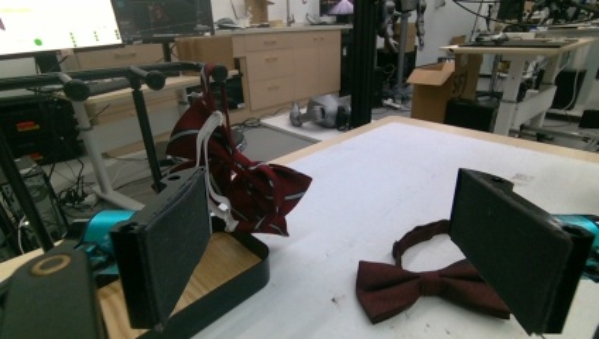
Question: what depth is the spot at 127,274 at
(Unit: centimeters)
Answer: About 6.4 cm from the camera.

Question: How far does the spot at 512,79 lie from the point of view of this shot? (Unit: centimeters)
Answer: Maybe 175.2 cm.

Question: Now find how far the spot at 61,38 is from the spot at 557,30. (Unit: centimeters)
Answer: That's roughly 274.5 cm.

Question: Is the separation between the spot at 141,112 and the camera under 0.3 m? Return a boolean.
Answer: true

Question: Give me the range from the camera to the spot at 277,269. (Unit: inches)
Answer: I'd say 11.7 in.

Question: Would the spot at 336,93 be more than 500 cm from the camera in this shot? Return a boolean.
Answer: false

